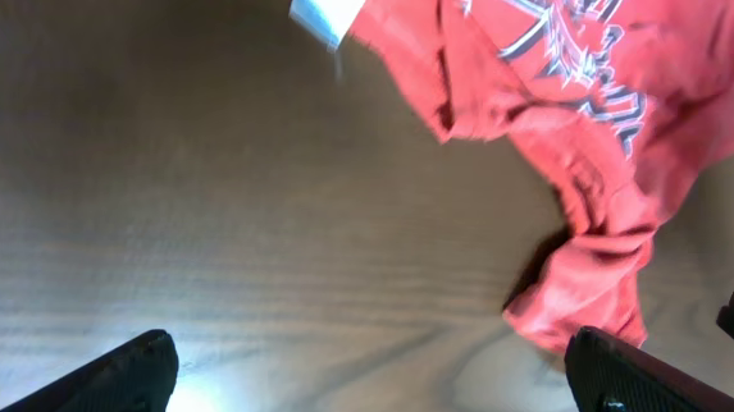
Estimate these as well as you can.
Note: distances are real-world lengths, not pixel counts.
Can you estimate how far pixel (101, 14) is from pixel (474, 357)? That's roughly 28.3cm.
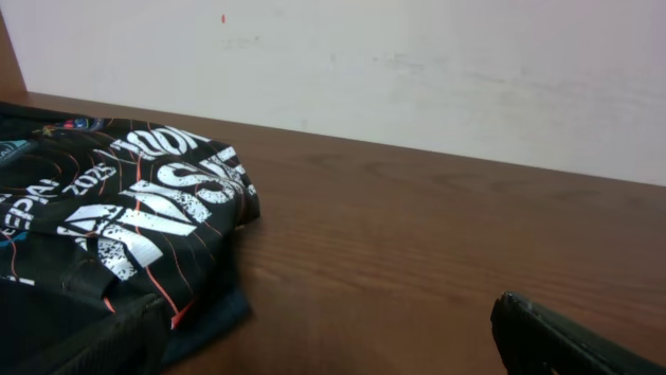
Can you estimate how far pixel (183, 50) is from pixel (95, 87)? That's roughly 18.4cm.
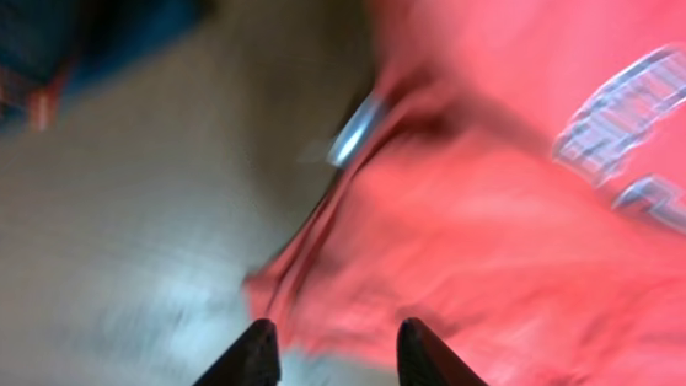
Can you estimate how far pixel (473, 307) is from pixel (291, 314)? That's roughly 10.7cm.
